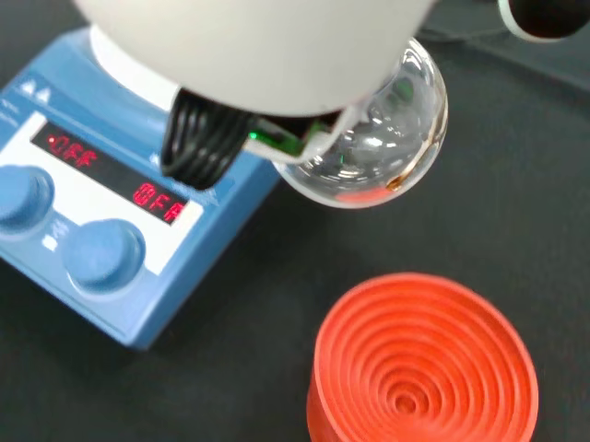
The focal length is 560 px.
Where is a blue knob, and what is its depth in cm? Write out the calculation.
Pixel: (103, 255)
Opposite edges: (64, 261), (143, 251)
Size in pixels = sqrt((143 - 64)^2 + (261 - 251)^2) = 80 px
Real size: about 3.6 cm
Depth = focal length * real size / size in pixels = 560 * 3.6 / 80 = 25.2 cm
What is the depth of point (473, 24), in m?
0.497
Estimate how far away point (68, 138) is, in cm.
30.9
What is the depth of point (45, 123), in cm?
31.5
